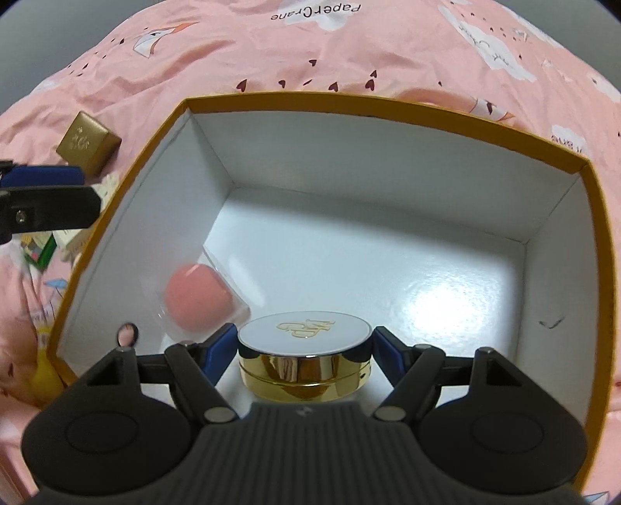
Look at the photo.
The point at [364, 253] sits 23 centimeters from the camera.
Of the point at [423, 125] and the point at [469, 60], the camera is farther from the point at [469, 60].
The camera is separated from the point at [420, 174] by 19 centimeters.
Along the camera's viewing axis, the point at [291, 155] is 22 centimeters out.
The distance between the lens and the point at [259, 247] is 25 centimeters.
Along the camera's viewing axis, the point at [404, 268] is 22 centimeters out.
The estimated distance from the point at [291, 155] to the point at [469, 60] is 37 centimeters.
